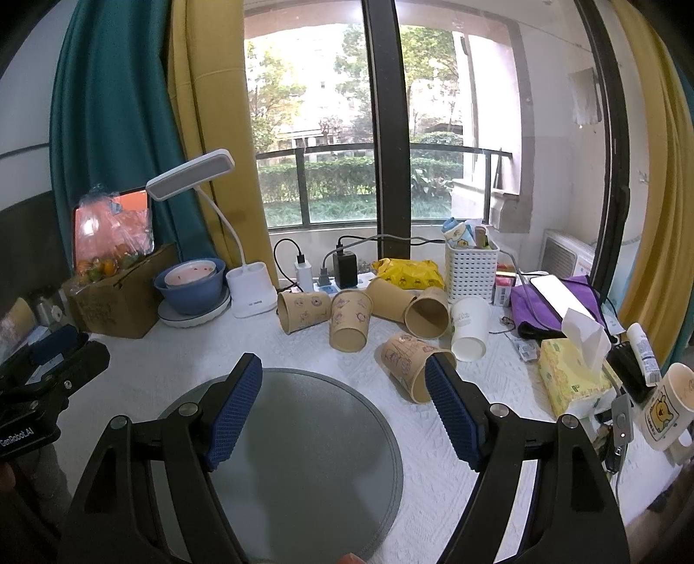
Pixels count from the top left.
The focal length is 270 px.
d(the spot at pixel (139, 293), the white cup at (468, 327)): 58.7 cm
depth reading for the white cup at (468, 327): 32.6 cm
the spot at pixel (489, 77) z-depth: 137.7 cm
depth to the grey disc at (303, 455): 23.0 cm
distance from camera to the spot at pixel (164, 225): 53.4 cm
